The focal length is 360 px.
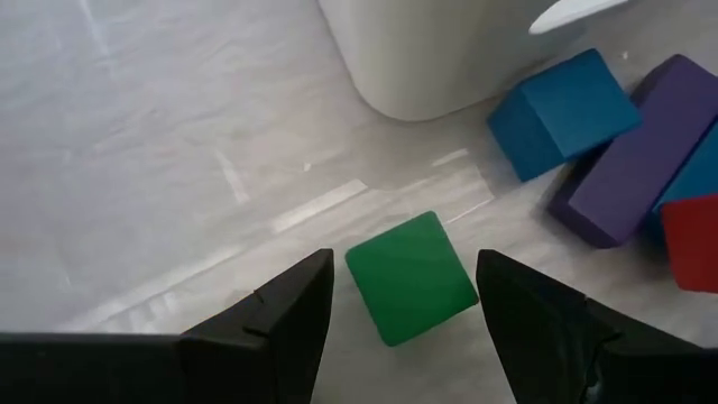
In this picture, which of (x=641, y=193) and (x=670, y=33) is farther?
(x=670, y=33)

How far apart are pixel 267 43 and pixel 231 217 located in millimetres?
74

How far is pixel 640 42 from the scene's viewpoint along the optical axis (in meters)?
0.154

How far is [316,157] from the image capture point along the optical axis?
142mm

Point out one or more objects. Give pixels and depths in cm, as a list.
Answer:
- green cube [410,278]: 10.5 cm

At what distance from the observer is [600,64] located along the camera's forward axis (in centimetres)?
11.9

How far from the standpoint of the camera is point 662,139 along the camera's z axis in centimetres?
13.1

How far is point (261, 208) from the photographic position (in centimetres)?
13.8

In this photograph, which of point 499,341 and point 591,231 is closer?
point 499,341

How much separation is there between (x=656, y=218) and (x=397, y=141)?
0.096 metres

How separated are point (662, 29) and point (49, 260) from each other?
0.265 metres

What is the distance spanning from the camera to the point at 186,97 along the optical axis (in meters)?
0.146

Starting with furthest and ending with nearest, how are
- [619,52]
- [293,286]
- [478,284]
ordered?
[619,52]
[478,284]
[293,286]

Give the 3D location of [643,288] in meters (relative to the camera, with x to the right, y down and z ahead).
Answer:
(0.106, 0.031, 0.136)

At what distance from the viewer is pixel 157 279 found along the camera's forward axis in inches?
5.22

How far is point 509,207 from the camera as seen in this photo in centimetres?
14.0

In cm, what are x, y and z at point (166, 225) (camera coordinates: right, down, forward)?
(-7.4, 0.7, 13.6)

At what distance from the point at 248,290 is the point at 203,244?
2.4cm
